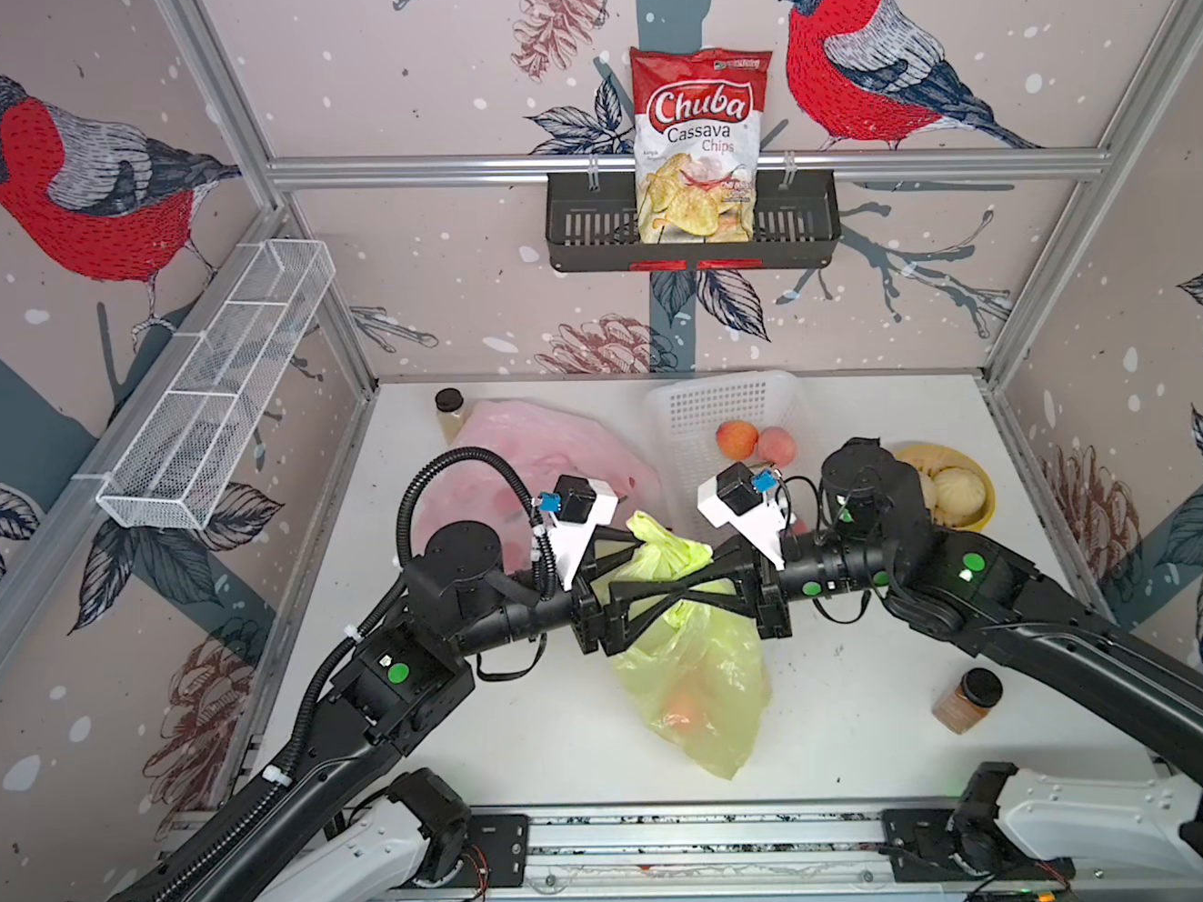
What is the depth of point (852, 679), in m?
0.866
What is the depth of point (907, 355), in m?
1.250
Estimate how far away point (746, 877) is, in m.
0.736
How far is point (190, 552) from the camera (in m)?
0.819
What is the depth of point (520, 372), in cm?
127.3
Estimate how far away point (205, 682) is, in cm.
83.3
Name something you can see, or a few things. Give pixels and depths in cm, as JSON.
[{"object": "orange peach", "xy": [736, 440], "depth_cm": 106.4}, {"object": "pale spice jar black lid", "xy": [449, 400], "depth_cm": 106.8}, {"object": "white perforated plastic basket", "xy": [686, 412], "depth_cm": 110.4}]
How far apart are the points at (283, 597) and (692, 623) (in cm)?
72.5
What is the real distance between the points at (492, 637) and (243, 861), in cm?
20.9
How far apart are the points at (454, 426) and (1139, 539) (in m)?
1.029
